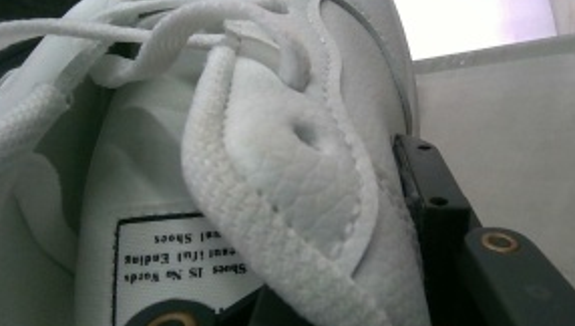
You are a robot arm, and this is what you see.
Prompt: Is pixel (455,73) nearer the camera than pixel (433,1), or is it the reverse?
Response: Pixel (455,73)

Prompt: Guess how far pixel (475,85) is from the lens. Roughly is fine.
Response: Approximately 35 cm

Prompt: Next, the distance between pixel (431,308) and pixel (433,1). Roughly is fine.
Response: Approximately 191 cm

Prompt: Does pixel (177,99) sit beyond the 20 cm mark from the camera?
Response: No

